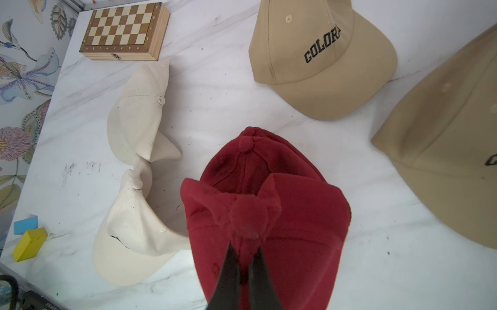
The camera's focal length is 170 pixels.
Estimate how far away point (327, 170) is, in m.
0.267
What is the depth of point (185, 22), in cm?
40.1
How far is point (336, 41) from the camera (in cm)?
24.1
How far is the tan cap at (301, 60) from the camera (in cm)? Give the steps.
Actual size: about 21.4 cm
Edge pixels: (250, 60), (396, 60)
Size in the image = 396 - 250 = 146 px
Distance = focal length * actual size / size in the image = 170 * 21.4 / 146 = 24.9 cm
